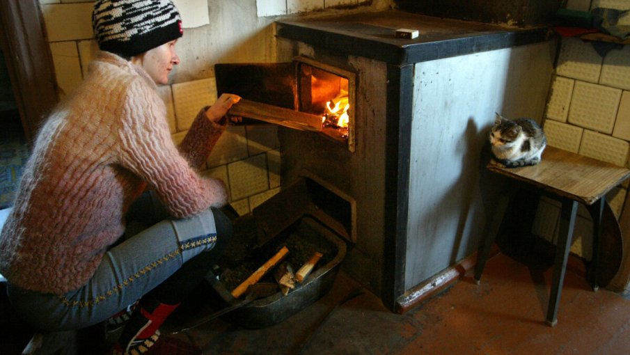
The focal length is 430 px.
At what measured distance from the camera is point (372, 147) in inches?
63.5

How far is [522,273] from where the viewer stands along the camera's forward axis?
2012 mm

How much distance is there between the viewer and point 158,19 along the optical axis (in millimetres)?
1272

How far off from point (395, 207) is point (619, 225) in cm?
95

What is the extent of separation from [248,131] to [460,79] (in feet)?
3.40

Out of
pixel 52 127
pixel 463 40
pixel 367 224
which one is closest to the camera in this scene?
pixel 52 127

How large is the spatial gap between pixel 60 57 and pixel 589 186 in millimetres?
1961

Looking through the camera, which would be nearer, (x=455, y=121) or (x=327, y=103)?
(x=455, y=121)

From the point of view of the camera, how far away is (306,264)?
1.83 metres

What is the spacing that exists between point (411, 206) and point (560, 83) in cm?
91

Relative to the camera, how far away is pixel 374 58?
1472mm

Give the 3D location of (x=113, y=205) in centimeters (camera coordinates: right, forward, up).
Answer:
(-58, 123, -8)

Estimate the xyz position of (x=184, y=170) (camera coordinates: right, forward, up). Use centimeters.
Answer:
(-39, 130, 2)

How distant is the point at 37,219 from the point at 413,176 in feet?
3.92

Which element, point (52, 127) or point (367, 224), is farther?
point (367, 224)

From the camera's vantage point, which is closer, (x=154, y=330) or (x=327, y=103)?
(x=154, y=330)

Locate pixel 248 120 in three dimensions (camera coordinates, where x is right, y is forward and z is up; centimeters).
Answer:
(-27, 175, 23)

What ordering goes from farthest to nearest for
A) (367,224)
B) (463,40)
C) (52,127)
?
1. (367,224)
2. (463,40)
3. (52,127)

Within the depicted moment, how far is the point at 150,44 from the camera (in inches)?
50.2

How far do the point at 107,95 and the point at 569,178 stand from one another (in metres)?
1.56

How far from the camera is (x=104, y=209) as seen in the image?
1205 mm

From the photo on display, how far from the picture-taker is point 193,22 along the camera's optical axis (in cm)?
179

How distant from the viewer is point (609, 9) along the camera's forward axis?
1627 mm
